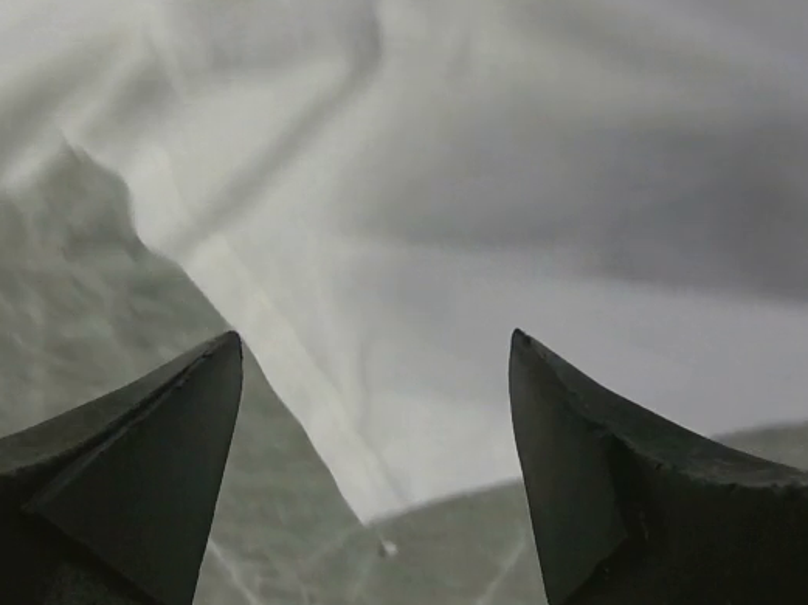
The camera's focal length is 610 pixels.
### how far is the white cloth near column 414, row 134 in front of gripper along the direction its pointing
approx. 5.1 centimetres

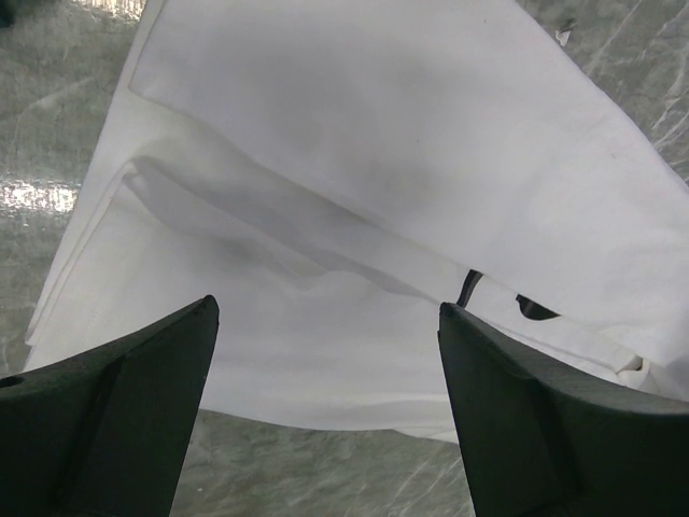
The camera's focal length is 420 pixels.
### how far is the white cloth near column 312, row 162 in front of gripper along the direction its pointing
approx. 7.8 centimetres

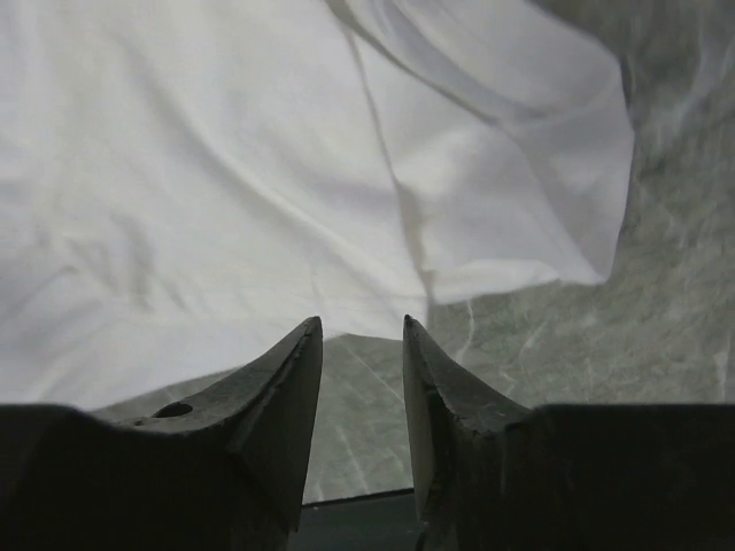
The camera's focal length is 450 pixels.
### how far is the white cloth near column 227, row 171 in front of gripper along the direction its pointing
approx. 8.5 centimetres

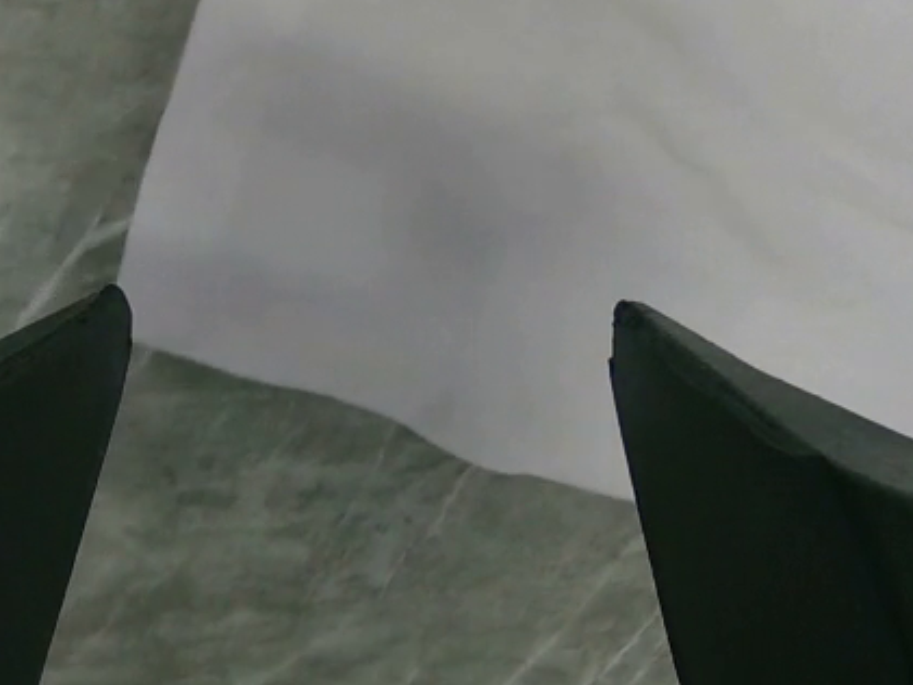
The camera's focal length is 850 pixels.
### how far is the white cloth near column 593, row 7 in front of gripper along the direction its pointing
approx. 11.0 centimetres

